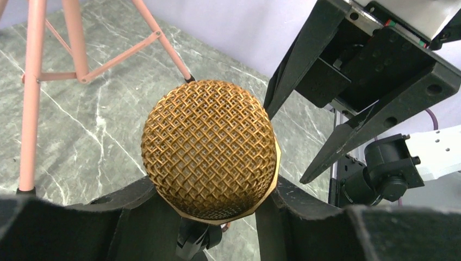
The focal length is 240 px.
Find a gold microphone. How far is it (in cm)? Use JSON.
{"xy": [210, 149], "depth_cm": 7.3}
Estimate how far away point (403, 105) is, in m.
0.164
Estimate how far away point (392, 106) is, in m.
0.167
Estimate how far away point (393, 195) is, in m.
0.372
